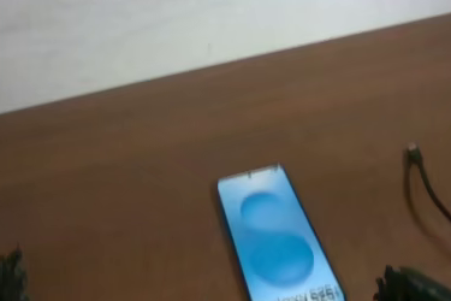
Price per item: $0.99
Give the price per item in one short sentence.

The price per item is $0.99.

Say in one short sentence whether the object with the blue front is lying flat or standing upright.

It is lying flat.

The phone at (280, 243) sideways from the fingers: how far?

From here, 66 millimetres right.

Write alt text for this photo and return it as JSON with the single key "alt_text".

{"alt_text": "A phone with a blue front on a brown surface, with the end of a dark cable at the right."}

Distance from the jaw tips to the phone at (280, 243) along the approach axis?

208 millimetres from the fingertips.

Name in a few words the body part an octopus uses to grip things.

The suckers on its arms

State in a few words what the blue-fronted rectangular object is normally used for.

Calls, messages and apps

